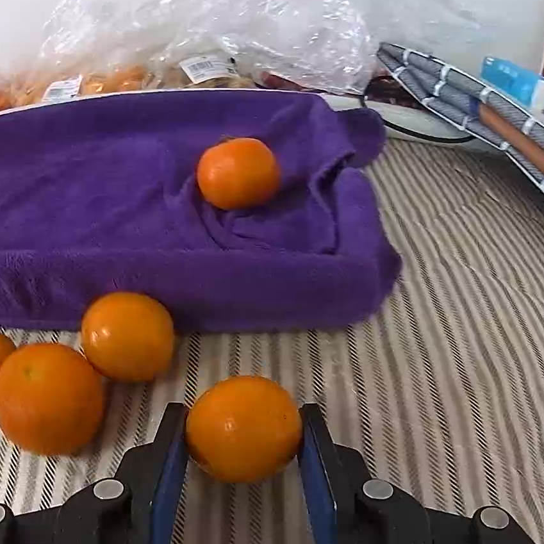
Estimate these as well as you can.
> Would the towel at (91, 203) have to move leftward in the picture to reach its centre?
no
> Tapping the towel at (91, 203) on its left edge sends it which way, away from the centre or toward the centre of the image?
toward the centre
